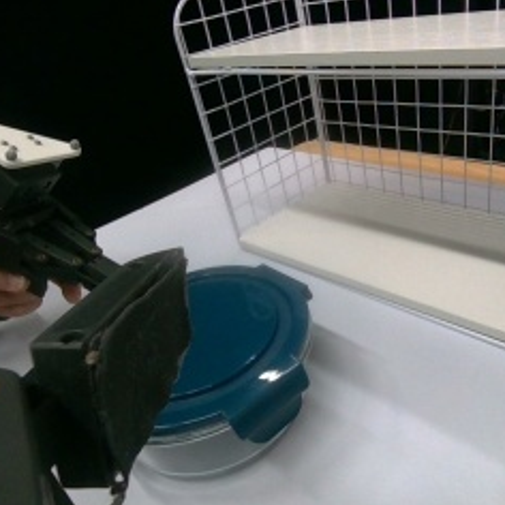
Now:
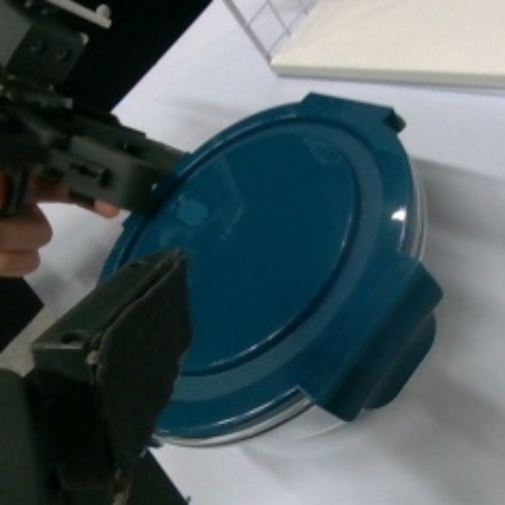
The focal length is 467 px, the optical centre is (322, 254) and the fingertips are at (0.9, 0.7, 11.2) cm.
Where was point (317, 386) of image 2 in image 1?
[232, 410]
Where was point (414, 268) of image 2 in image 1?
[298, 363]
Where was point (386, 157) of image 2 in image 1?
[297, 311]
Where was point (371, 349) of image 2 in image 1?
[264, 399]
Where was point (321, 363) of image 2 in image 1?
[234, 402]
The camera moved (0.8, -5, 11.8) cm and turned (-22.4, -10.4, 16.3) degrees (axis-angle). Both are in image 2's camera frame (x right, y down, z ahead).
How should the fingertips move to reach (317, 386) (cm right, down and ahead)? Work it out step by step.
Match in image 1: (232, 410)
Lens distortion: small
Without the rotation = (232, 410) rotated by (22.4, 10.4, -16.3) degrees = (339, 229)
Disparity in y = 229 - 386 = -157 px
Pixels from centre = 229 - 254 = -25 px
Depth = (focal length * move down - pixels from centre * move ahead) / disparity = (467 * (-5) - (-25) * 11.8) / (-157) = (-2335 - (-295)) / (-157) = -2040 / (-157) = 13.0 cm
Right of the camera = (x - centre x) * depth / focal length = (317 - 322) * 13.0 / 467 = -0.1 cm
Down from the camera = (y - centre y) * depth / focal length = (386 - 254) * 13.0 / 467 = 3.7 cm
From the fingertips = (right, down, depth) - fingertips = (-0.1, 3.7, 13.0) - (0.9, 0.7, 11.2) = (-1.0, 3.0, 1.8) cm
Would the fingertips close on that exact spot? no
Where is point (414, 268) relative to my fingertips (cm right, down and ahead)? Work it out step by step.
Match in image 1: (298, 363)
Lens distortion: small
Without the rotation = (298, 363) rotated by (22.4, 10.4, -16.3) degrees = (388, 170)
Disparity in y = 170 - 268 = -98 px
Pixels from centre = 170 - 254 = -84 px
Depth = (focal length * move down - pixels from centre * move ahead) / disparity = (467 * (-5) - (-84) * 11.8) / (-98) = (-2335 - (-991.2)) / (-98) = -1343.8 / (-98) = 13.7 cm
Right of the camera = (x - centre x) * depth / focal length = (414 - 322) * 13.7 / 467 = 2.7 cm
Down from the camera = (y - centre y) * depth / focal length = (268 - 254) * 13.7 / 467 = 0.4 cm
From the fingertips = (right, down, depth) - fingertips = (2.7, 0.4, 13.7) - (0.9, 0.7, 11.2) = (1.8, -0.3, 2.5) cm
Would the fingertips close on that exact spot? no
